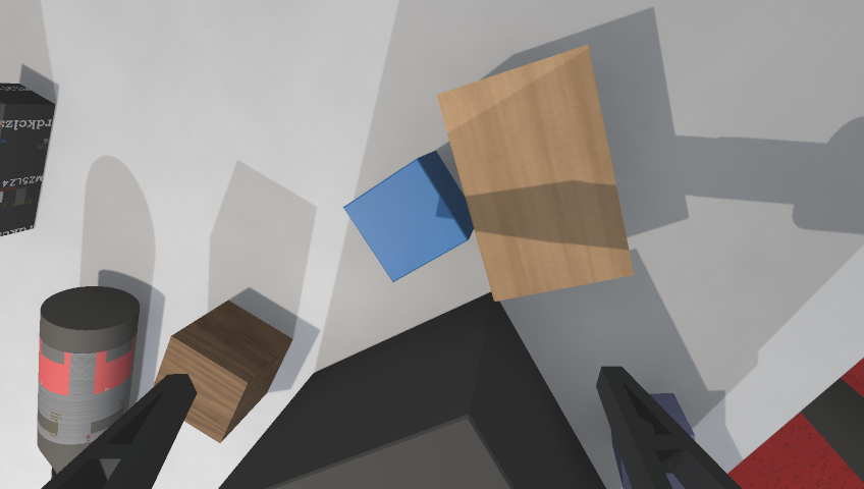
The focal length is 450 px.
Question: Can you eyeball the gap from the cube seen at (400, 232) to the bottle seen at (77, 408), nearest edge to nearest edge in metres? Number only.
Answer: 0.158

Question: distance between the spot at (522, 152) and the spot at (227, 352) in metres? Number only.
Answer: 0.174

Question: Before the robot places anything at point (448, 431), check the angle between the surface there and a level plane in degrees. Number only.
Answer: 1

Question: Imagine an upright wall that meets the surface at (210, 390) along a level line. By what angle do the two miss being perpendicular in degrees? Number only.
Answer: 0

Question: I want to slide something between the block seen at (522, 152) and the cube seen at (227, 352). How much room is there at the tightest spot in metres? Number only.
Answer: 0.127

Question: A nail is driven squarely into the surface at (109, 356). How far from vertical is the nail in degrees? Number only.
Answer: 69

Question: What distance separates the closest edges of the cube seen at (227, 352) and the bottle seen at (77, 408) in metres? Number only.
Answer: 0.036

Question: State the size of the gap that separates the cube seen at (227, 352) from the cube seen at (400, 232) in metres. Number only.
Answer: 0.091

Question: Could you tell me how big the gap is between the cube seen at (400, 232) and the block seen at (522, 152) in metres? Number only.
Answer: 0.004

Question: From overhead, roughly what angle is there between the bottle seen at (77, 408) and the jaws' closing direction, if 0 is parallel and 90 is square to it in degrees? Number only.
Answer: 70

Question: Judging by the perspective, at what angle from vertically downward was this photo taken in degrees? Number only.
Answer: 20

